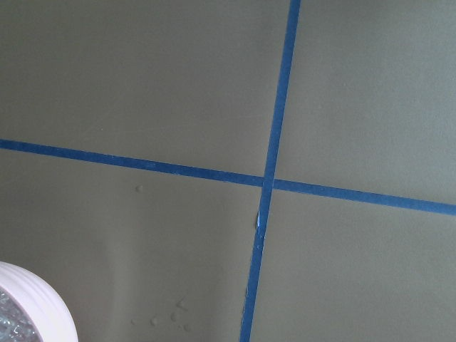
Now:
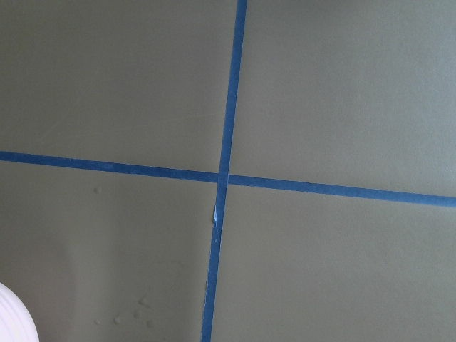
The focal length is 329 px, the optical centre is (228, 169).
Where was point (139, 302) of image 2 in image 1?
[177, 305]
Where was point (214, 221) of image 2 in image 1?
[257, 226]
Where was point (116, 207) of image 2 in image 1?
[157, 207]
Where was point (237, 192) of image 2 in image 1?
[282, 198]
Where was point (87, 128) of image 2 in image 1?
[130, 125]
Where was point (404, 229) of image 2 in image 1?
out of view
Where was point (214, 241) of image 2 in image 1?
[256, 247]
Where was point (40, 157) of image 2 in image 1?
[82, 152]
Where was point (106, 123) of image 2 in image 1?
[150, 121]
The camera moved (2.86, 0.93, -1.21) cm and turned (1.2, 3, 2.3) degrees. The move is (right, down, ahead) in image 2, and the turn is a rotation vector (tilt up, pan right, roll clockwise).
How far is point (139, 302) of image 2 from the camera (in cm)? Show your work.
Same point in image 1: (177, 305)
Lens distortion: small
Without the rotation = (177, 305) rotated by (-1.2, -3, -2.3) degrees = (164, 317)
Disparity in x = 164 - 139 = 25 px
Pixels from centre = 164 - 228 = -64 px
Depth = (focal length × move right - pixels from centre × move ahead) / disparity = (329 × 2.86 - (-64) × (-1.21)) / 25 = (940.94 - 77.44) / 25 = 863.5 / 25 = 34.5 cm
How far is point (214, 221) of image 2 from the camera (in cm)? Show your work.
Same point in image 1: (257, 226)
Lens distortion: small
Without the rotation = (257, 226) rotated by (-1.2, -3, -2.3) degrees = (242, 232)
Disparity in x = 242 - 214 = 28 px
Pixels from centre = 242 - 228 = 14 px
Depth = (focal length × move right - pixels from centre × move ahead) / disparity = (329 × 2.86 - 14 × (-1.21)) / 28 = (940.94 - (-16.94)) / 28 = 957.88 / 28 = 34.2 cm
